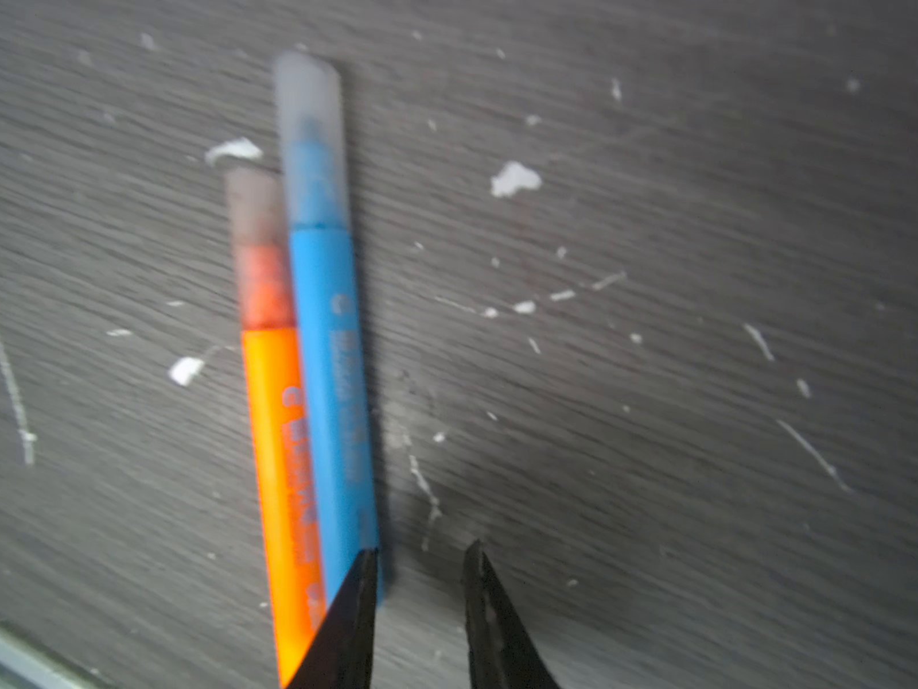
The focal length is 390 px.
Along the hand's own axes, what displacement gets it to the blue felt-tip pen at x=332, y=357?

0.021 m to the left, 0.044 m up, 0.021 m forward.

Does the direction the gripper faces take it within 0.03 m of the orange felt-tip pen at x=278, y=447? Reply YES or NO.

NO.

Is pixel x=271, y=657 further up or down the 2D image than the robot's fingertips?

Down.

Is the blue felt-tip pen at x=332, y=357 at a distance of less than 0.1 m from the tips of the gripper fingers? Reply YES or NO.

YES.

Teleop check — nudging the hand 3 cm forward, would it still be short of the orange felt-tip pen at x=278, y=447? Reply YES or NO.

NO.

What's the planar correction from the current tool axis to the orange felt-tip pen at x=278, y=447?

0.036 m to the left, 0.022 m up.

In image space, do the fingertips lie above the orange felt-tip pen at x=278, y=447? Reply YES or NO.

NO.

